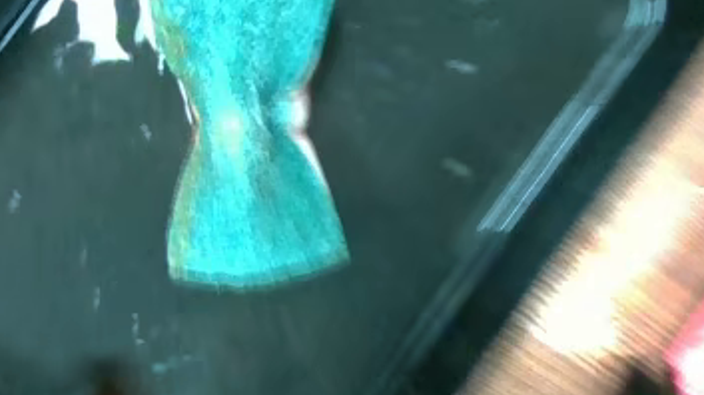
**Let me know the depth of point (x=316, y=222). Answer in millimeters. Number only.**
194

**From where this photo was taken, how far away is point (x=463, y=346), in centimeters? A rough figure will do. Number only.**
23

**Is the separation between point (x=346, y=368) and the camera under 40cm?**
yes

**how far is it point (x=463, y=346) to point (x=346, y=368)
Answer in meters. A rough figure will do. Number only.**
0.04

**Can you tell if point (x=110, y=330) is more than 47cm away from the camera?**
no

